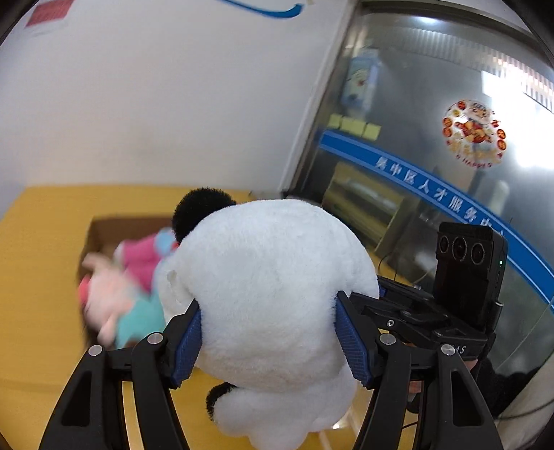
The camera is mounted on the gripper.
### What's nearer the camera in this picture, the surface at (100,115) or the surface at (359,205)?
The surface at (100,115) is nearer the lens.

### Along the viewing direction, how far away is the surface at (305,155)?
1212 millimeters, roughly.

### whats closer to the camera the surface at (246,344) or the surface at (222,163)
the surface at (246,344)

### What's the depth to the surface at (377,90)?
About 905 millimeters.

### What distance is the surface at (361,177) from the camera at?
1028 millimeters.

